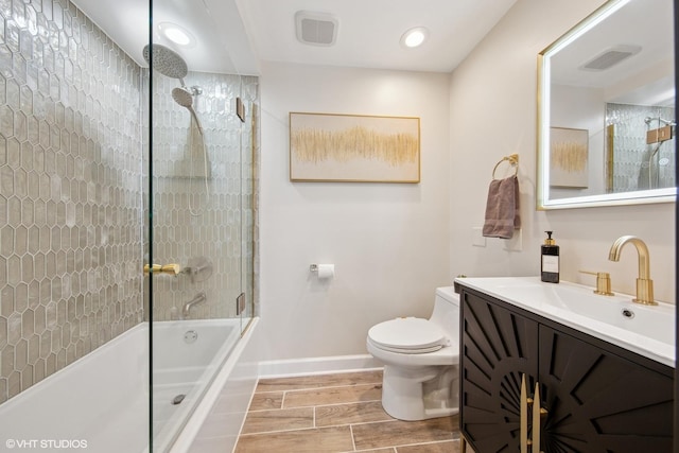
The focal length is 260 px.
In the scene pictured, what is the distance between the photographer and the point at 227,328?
57.5 inches

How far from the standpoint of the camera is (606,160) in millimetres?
958

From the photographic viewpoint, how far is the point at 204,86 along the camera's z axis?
129cm

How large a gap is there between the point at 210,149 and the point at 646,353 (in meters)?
1.70

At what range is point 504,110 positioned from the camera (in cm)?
144

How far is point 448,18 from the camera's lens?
1.46 metres

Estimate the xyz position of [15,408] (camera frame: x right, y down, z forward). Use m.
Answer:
(-1.14, 0.64, 0.90)

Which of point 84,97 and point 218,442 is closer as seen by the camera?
point 218,442

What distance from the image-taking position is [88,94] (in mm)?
1276

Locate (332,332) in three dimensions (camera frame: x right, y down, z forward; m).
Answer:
(-0.05, 0.79, 1.90)

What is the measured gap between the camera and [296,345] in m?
1.88

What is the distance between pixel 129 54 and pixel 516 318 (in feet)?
7.70

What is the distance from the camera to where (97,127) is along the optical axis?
4.35ft

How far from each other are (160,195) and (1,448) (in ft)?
3.27

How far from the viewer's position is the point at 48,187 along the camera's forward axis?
1.09 m

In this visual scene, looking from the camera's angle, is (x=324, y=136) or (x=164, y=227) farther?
(x=324, y=136)

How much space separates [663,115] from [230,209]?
1.86m

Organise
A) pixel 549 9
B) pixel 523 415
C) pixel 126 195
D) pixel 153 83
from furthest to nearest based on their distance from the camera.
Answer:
pixel 126 195 → pixel 549 9 → pixel 153 83 → pixel 523 415

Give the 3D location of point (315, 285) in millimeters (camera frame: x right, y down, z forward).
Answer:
(-176, 438, 1883)

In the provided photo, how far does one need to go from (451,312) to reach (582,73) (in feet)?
4.19

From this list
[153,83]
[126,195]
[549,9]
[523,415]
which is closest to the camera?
[523,415]

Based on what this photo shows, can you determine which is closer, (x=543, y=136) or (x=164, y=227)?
(x=164, y=227)

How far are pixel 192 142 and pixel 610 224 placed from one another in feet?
5.83
